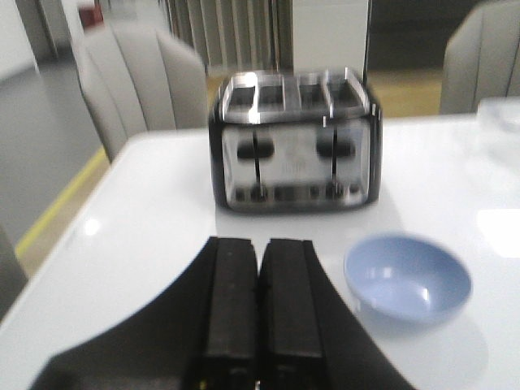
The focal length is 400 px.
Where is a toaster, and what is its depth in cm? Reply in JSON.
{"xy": [295, 138], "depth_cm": 56.8}
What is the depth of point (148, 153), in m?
0.878
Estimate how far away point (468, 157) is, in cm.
77.3
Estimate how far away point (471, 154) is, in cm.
77.8
